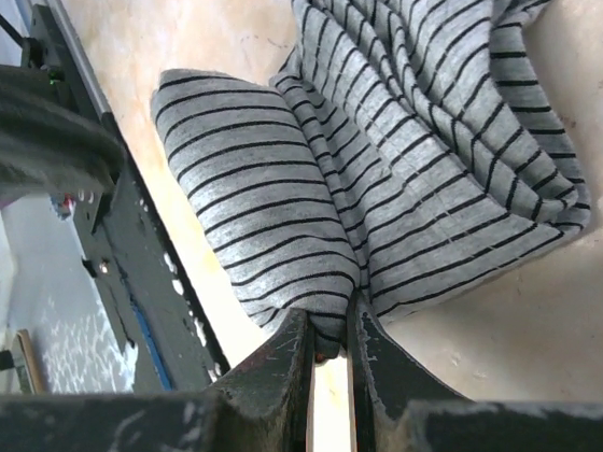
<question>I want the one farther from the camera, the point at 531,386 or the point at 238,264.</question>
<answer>the point at 238,264</answer>
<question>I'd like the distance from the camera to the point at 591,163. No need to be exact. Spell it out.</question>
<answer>ten centimetres</answer>
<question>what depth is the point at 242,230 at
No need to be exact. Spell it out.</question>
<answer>fourteen centimetres</answer>
